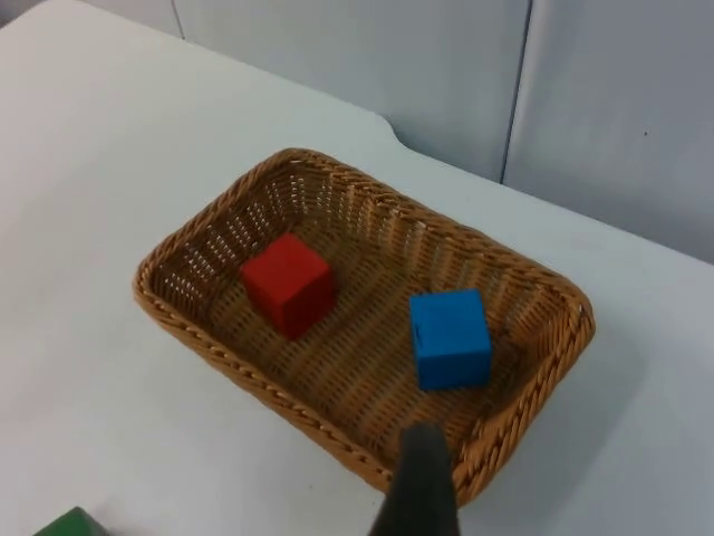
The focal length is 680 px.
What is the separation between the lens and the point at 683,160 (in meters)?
0.539

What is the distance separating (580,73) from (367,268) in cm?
22.5

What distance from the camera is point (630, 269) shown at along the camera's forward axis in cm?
55.8

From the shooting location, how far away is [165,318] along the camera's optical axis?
0.475 m

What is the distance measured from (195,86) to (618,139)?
0.430m

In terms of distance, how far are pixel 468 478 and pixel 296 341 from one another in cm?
18.1

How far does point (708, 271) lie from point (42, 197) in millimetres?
589

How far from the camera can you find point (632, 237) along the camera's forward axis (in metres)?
0.577

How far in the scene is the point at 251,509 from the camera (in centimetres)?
45.9

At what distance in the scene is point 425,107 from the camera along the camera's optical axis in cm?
64.6

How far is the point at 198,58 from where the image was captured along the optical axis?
2.478ft

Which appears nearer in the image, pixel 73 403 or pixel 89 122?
pixel 73 403

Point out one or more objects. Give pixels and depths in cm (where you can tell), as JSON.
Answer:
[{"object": "green cube", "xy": [67, 523]}, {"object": "blue cube", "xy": [449, 338], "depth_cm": 45.4}]

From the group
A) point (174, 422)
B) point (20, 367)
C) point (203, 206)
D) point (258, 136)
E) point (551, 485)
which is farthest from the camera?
point (258, 136)

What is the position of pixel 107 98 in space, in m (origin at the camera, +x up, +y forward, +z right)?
(0.199, 0.724, -0.262)

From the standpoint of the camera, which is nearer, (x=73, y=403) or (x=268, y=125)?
(x=73, y=403)

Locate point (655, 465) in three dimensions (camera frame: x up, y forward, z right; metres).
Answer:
(-0.119, 0.461, 0.201)

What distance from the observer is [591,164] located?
23.22 inches
